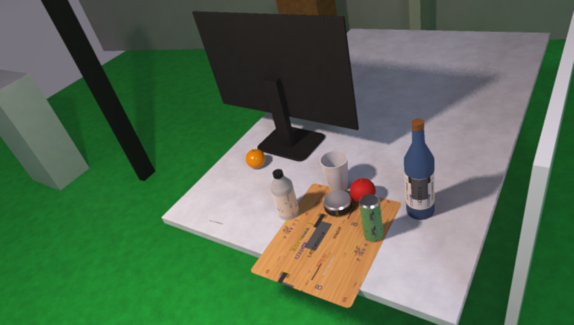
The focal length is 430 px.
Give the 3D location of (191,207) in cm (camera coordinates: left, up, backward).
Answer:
(32.0, -15.1, -143.6)

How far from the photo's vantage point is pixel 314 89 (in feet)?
4.472

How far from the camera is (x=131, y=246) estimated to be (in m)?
2.713

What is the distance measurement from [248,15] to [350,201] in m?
0.652

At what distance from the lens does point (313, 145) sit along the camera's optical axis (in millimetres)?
1548

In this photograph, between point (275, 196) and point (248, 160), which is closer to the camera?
point (275, 196)

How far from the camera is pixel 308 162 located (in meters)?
1.495

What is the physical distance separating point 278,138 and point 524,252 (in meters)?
1.005

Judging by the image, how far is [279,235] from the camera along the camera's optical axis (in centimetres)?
125.3

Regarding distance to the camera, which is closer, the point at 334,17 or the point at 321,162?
the point at 334,17

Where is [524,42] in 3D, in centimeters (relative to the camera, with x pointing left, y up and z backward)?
(-101.6, 51.3, -183.4)

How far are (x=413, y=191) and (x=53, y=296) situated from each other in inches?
90.97

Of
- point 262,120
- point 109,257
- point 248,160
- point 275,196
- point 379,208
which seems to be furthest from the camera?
point 109,257

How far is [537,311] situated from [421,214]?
1113 millimetres

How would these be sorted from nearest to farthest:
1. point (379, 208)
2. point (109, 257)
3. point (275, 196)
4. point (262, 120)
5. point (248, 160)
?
point (379, 208), point (275, 196), point (248, 160), point (262, 120), point (109, 257)

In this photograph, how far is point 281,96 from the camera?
1.449m

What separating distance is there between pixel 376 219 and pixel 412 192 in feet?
0.416

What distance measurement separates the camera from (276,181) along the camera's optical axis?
122.4 cm

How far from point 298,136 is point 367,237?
576mm

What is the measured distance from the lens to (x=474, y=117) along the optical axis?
4.918ft

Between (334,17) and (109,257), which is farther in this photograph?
(109,257)

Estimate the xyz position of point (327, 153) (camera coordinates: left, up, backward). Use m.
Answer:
(-0.127, 0.028, -1.332)

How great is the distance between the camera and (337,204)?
1.254m
